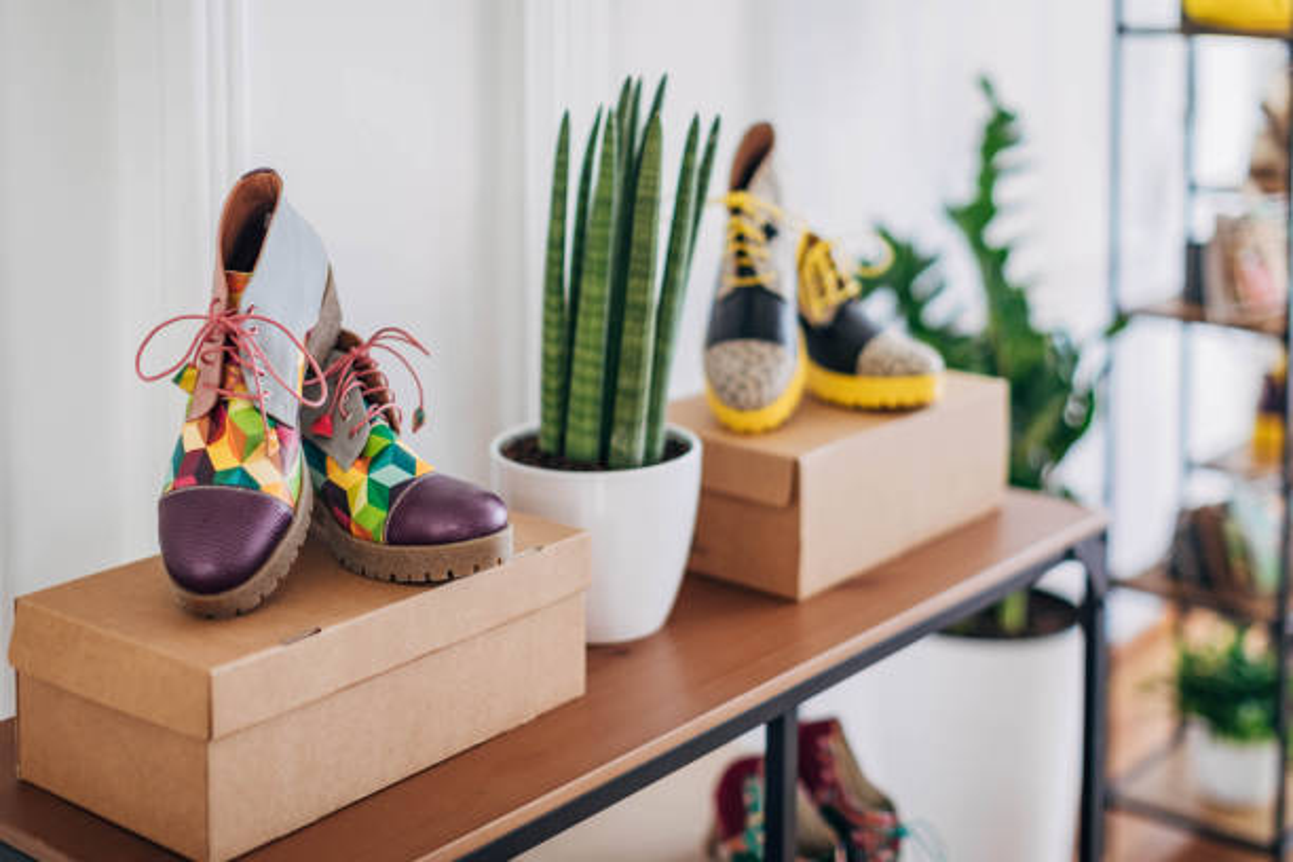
Q1. Is the pink shoelace @ (233, 349) farther from the camera than the shoe box lid @ (818, 440), or is it the other way around?
A1. Probably the shoe box lid.

Q2. Is the purple toe cap @ (218, 535) farther from the camera than the brown cardboard box @ (844, 486), or is it the other way around?
A2. Probably the brown cardboard box.

Q3. Is the surface at (964, 560) farther from the camera than the surface at (725, 713), or is it the other way around?
A3. Probably the surface at (964, 560).

